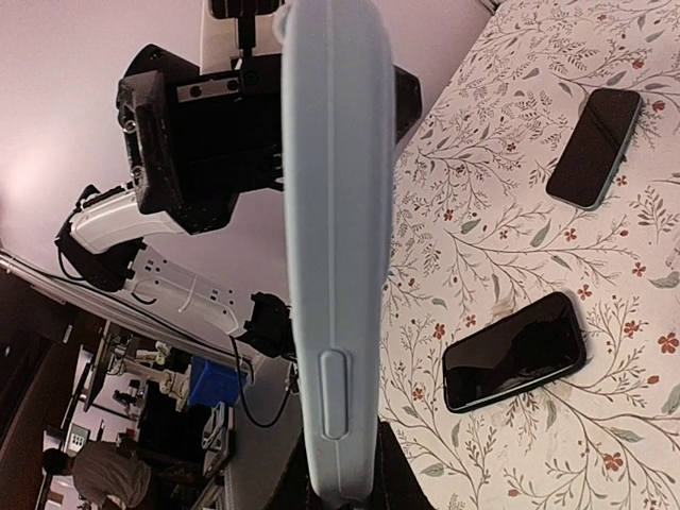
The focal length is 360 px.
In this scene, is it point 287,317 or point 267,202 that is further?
point 267,202

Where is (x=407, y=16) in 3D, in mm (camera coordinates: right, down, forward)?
(132, -476, 612)

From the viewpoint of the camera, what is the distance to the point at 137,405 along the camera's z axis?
3.028 m

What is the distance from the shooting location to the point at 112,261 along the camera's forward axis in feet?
1.318

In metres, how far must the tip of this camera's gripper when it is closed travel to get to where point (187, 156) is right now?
0.150

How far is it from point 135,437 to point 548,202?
388.6 cm

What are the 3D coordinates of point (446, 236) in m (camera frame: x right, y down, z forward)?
(0.138, -0.023, 0.462)

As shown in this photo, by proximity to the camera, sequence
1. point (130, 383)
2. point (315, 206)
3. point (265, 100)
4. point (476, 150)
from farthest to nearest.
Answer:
point (130, 383) > point (476, 150) > point (265, 100) > point (315, 206)

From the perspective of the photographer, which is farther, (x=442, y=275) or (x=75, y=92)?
(x=75, y=92)

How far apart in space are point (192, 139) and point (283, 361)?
617mm

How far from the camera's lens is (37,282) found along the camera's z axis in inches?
24.22

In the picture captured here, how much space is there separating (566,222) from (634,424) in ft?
0.660

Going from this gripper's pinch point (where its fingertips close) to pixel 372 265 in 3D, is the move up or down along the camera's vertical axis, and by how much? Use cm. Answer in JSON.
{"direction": "up", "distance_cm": 5.1}

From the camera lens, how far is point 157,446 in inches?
108.69

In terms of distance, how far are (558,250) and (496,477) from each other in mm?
220

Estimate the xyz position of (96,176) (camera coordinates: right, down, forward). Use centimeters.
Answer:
(-48.3, -15.1, 59.0)

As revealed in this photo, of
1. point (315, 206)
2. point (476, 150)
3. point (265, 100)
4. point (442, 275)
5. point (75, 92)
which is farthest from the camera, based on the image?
point (75, 92)

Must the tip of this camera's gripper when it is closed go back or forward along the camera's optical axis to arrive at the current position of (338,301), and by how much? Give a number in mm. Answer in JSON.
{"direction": "back", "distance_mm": 50}

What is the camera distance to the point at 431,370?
0.387 meters

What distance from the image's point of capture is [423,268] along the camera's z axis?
1.571ft

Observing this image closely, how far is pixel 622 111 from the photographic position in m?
0.273

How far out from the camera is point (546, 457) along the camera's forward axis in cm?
23.0

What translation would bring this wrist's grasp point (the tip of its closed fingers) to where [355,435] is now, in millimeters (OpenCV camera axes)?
(1, -24, -42)

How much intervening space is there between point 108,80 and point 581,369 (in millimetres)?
805

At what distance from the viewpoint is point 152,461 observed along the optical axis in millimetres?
2436

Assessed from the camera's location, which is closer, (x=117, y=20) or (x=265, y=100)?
(x=265, y=100)

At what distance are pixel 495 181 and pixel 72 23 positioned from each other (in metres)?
0.775
